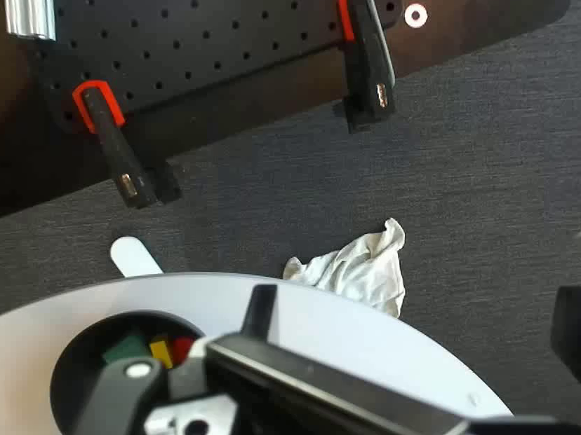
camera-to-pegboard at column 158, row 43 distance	426mm
